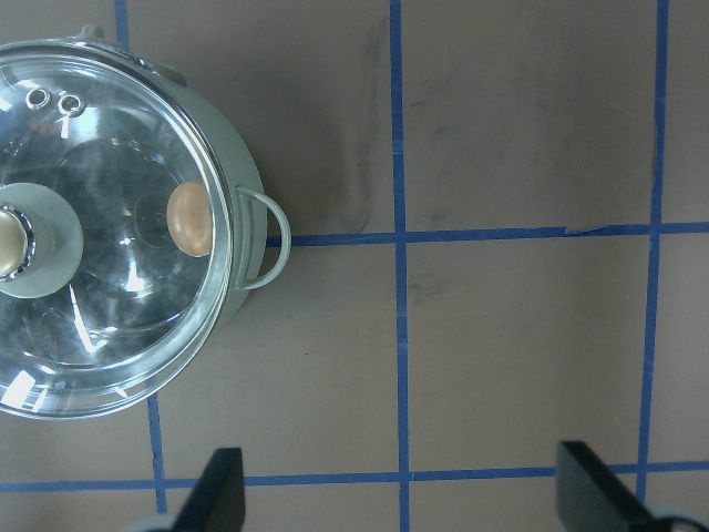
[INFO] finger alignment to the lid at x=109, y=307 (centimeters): 22 to the left, 0 up
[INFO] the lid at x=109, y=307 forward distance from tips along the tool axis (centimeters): 26
